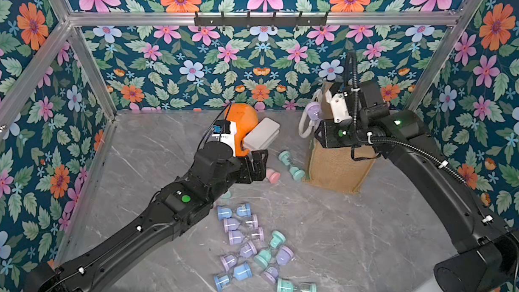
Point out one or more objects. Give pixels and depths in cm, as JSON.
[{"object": "teal hourglass near bag", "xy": [284, 155], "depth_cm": 105.0}, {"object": "purple hourglass", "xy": [228, 261], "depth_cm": 83.2}, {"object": "teal hourglass", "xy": [278, 238], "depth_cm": 88.3}]
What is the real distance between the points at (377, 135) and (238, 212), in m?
0.523
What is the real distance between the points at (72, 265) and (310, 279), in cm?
61.4
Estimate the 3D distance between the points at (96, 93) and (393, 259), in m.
1.130
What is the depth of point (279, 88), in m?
1.188
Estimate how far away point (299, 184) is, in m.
1.024
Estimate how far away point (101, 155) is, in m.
1.149
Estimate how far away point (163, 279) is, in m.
0.838
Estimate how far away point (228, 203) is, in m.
0.979
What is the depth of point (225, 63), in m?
1.096
